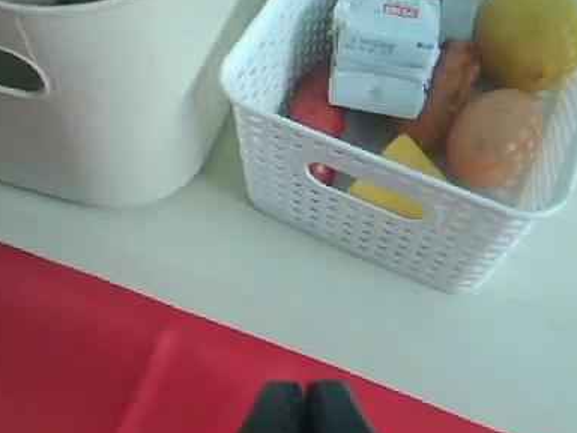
Find the distance between pixel (172, 278) and the camera. [inches] Leave out the unit.
Answer:
14
Work out how far pixel (477, 402) is from the camera's viewpoint. [inches] Leave out the unit.
Answer:
13
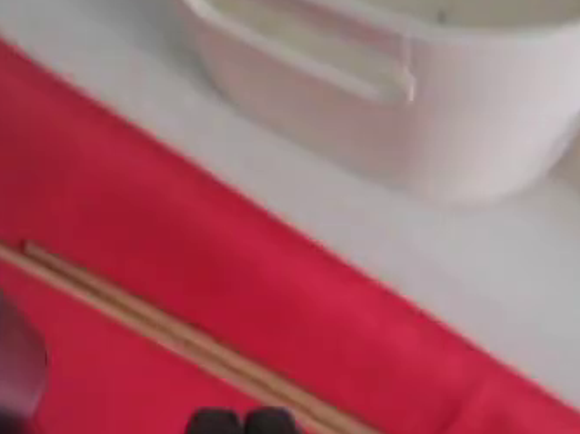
Find the distance between pixel (223, 39) and the camera. [inches] Leave out the unit.
Answer:
11
Work out how far pixel (452, 290) is from the camera's viewpoint. [inches] Leave out the unit.
Answer:
13
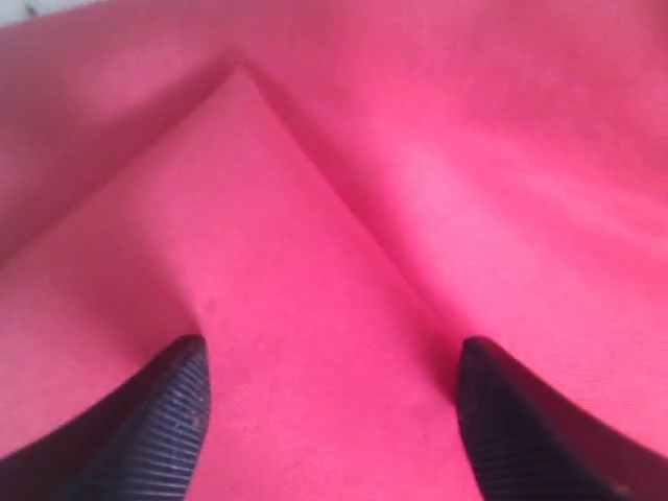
Find the distance between pixel (123, 159) and the camera. [inches] Leave out the unit.
Answer:
5
Work out how far pixel (50, 386) is from the camera's viewpoint. [inches] Leave out the unit.
Answer:
5
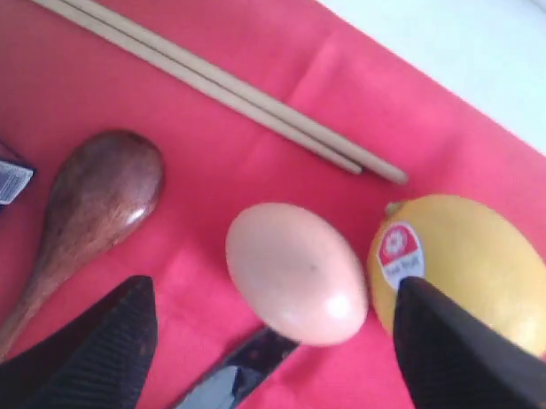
Find the distance between pixel (506, 142) and the camera. [inches] Leave out the unit.
Answer:
8
Work out how far pixel (306, 309) is from the camera's viewpoint. [inches] Leave out the unit.
Answer:
6
